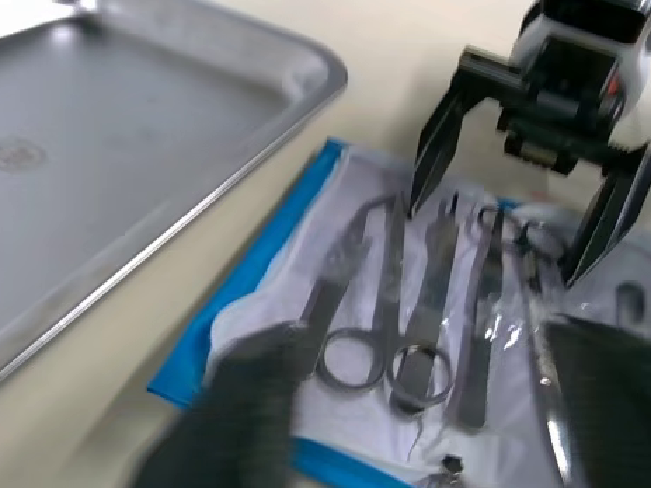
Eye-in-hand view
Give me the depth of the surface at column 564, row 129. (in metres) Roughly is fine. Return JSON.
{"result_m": 0.25}
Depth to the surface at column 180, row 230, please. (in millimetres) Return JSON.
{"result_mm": 231}
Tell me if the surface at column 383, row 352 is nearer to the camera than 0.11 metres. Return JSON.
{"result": false}
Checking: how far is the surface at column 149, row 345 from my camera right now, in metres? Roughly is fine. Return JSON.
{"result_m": 0.19}
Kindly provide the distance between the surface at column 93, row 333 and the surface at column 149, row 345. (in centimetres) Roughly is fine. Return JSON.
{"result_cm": 2}
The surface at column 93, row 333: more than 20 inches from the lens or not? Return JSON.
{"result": false}
